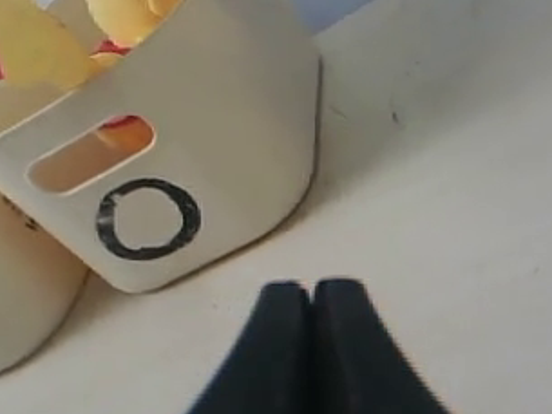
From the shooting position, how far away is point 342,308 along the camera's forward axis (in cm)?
10.8

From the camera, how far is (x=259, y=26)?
55.2 centimetres

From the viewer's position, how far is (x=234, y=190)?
0.501 m

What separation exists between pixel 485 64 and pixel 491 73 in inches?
0.49

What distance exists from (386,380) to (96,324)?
0.507 meters

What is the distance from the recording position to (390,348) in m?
0.099

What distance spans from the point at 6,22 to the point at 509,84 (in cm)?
27.2

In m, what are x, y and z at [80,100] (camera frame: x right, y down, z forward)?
(-0.100, -0.055, 0.456)

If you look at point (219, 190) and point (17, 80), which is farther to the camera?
point (219, 190)

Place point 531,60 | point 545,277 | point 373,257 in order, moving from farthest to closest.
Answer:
point 531,60 > point 373,257 > point 545,277

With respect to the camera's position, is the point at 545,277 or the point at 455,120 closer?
the point at 545,277

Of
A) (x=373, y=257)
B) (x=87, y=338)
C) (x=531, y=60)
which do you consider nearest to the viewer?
(x=373, y=257)

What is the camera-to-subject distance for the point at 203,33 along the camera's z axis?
0.471 m

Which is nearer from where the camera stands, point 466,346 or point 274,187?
point 466,346

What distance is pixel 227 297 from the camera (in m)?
0.511

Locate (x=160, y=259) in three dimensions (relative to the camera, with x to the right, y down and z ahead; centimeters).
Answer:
(-6.9, 3.1, 54.0)

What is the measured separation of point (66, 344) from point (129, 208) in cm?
12.2

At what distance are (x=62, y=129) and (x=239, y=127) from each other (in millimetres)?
93

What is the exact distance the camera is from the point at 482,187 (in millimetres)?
444

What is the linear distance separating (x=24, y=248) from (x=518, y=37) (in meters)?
0.336

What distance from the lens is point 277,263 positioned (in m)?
0.505

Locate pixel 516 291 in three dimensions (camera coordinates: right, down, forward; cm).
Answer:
(10.2, 3.6, 38.3)

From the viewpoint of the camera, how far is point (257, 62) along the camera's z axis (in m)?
0.524
